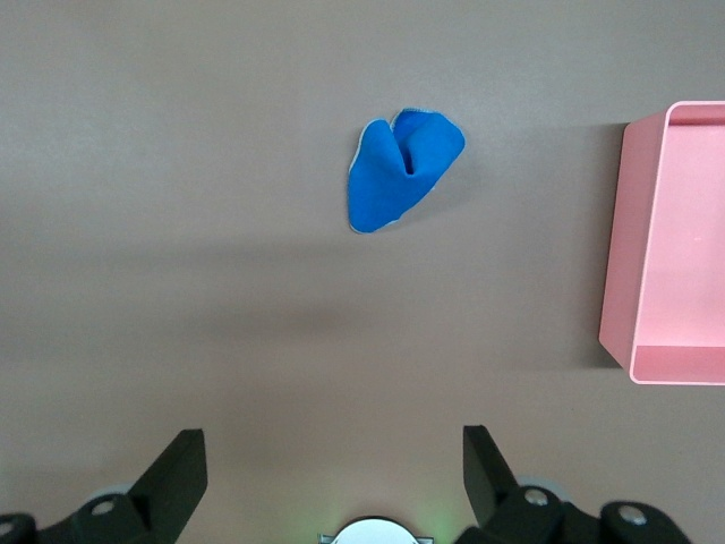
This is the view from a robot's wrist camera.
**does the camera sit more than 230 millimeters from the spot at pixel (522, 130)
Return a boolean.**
true

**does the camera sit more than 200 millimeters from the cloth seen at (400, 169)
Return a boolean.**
true

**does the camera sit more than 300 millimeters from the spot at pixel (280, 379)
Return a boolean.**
true

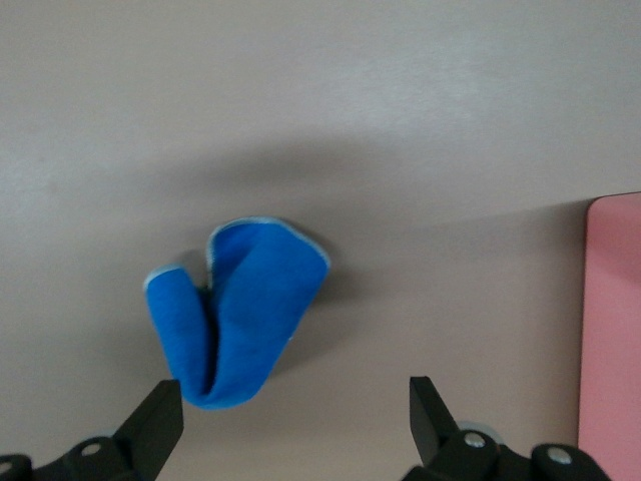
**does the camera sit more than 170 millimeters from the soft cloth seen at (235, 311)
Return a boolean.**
true

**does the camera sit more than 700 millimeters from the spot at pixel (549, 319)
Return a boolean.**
false

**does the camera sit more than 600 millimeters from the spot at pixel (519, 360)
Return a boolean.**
false

